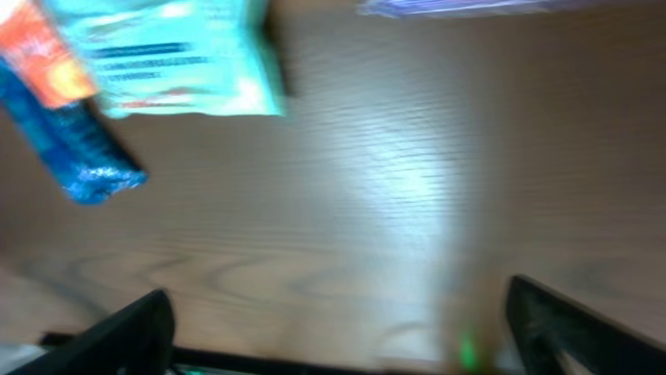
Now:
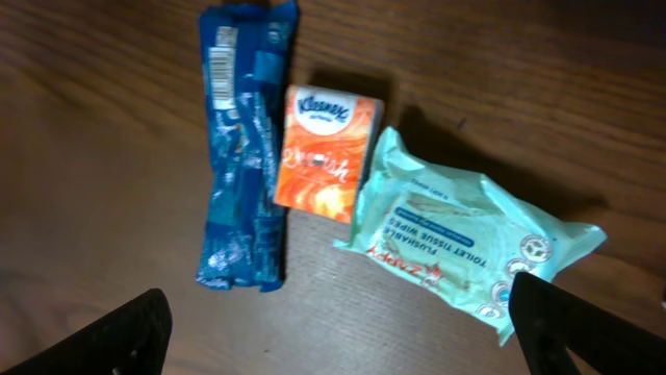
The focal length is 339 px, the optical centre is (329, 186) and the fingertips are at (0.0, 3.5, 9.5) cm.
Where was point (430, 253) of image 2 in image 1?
[156, 77]
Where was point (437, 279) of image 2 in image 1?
[186, 98]
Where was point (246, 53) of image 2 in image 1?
out of view
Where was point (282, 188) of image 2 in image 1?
[40, 91]
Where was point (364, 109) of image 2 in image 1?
out of view
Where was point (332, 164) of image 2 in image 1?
[32, 46]
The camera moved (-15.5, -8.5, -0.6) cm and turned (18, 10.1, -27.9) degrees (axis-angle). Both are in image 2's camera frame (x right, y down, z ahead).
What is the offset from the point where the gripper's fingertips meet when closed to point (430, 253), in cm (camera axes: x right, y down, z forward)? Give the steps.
Same point in image 1: (156, 77)
Lens distortion: small
Corrected for the turn = (156, 77) rotated by (-18, -10.1, 27.9) degrees = (144, 97)
Parallax in x = 144 - 430 = -286 px
Pixels from centre = 144 - 329 = -185 px
Depth = (focal length × move right - pixels from centre × move ahead) / parallax = (339 × (-15.5) - (-185) × (-0.6)) / (-286) = (-5254.5 - 111) / (-286) = -5365.5 / (-286) = 18.8 cm
Right of the camera = (x - centre x) × depth / focal length = (430 - 329) × 18.8 / 339 = 5.6 cm
Down from the camera = (y - centre y) × depth / focal length = (253 - 186) × 18.8 / 339 = 3.7 cm
Offset = (right, down, depth) - fingertips = (5.6, 3.7, 18.8) - (0.0, 3.5, 9.5) = (5.6, 0.2, 9.3) cm
Between the fingers? no
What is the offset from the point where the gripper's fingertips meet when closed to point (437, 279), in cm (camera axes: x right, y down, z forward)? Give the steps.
Same point in image 1: (186, 98)
Lens distortion: small
Corrected for the turn = (186, 98) rotated by (-18, -10.1, 27.9) degrees = (159, 128)
Parallax in x = 159 - 437 = -278 px
Pixels from centre = 159 - 329 = -170 px
Depth = (focal length × move right - pixels from centre × move ahead) / parallax = (339 × (-15.5) - (-170) × (-0.6)) / (-278) = (-5254.5 - 102) / (-278) = -5356.5 / (-278) = 19.3 cm
Right of the camera = (x - centre x) × depth / focal length = (437 - 329) × 19.3 / 339 = 6.1 cm
Down from the camera = (y - centre y) × depth / focal length = (279 - 186) × 19.3 / 339 = 5.3 cm
Offset = (right, down, depth) - fingertips = (6.1, 5.3, 19.3) - (0.0, 3.5, 9.5) = (6.1, 1.8, 9.8) cm
Between the fingers? no
